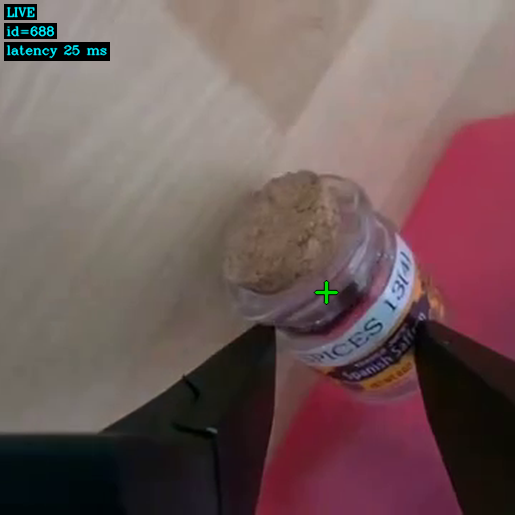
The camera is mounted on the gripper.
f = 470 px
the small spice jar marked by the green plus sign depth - 9.4 centimeters
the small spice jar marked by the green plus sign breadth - 4.9 centimeters
